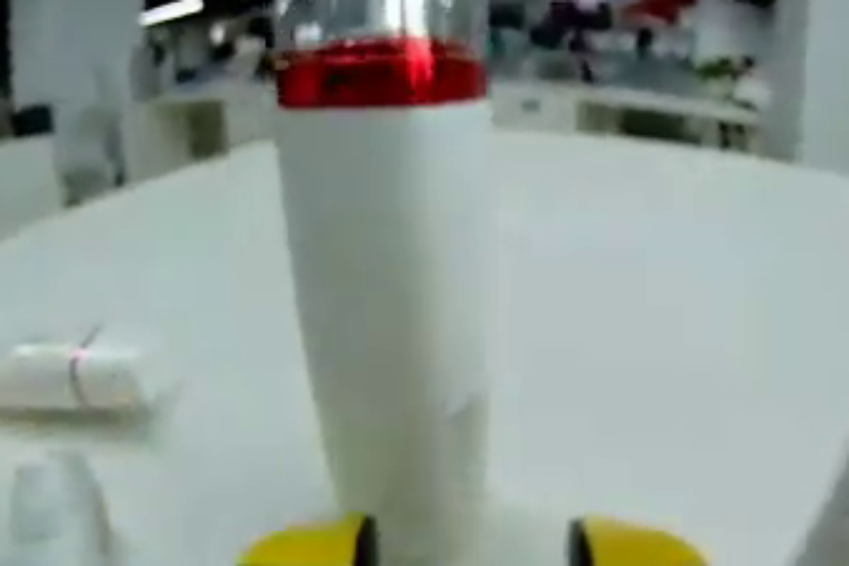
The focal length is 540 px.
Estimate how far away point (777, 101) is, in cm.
243.3
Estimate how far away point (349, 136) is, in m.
0.09
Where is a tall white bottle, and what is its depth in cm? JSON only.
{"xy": [381, 128], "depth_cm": 9.3}
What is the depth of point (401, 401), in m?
0.11
